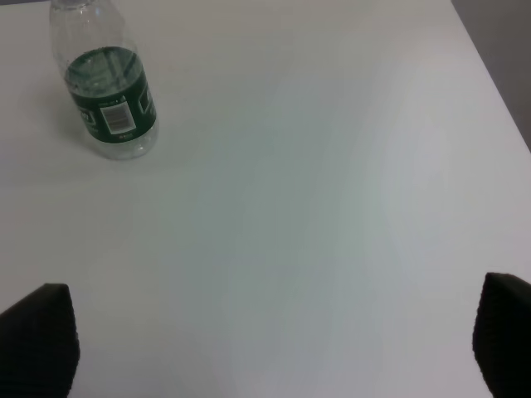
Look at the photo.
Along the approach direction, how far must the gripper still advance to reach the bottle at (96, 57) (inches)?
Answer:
10.7 inches.
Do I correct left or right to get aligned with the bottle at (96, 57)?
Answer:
Hmm, left.
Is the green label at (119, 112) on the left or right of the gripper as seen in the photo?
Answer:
From what I can see, left.
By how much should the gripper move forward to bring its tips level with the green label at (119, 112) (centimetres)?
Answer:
28.7 centimetres forward.
